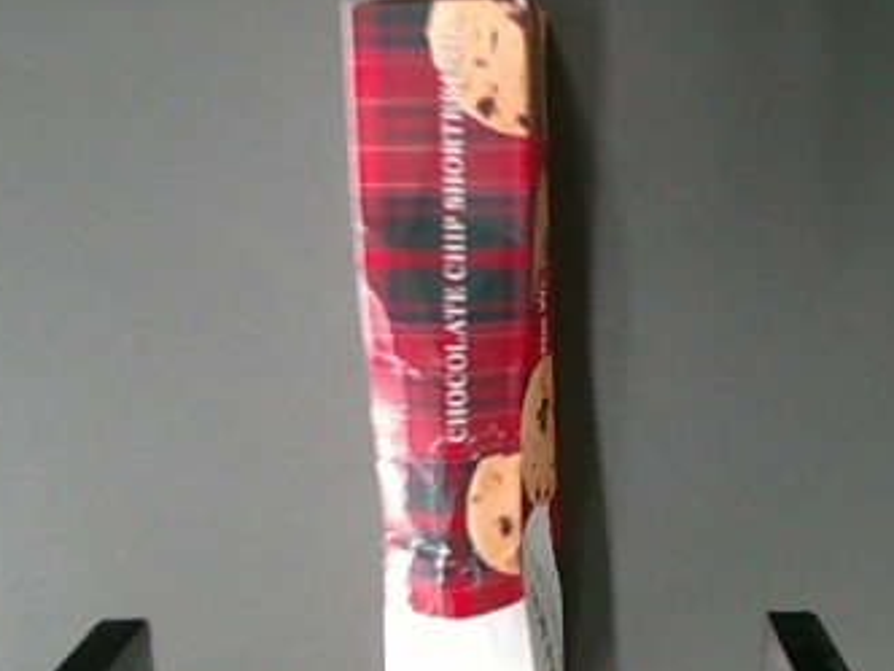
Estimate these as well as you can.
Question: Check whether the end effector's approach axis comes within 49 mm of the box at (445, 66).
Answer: No.

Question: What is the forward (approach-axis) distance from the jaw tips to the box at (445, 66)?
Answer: 78 mm more.

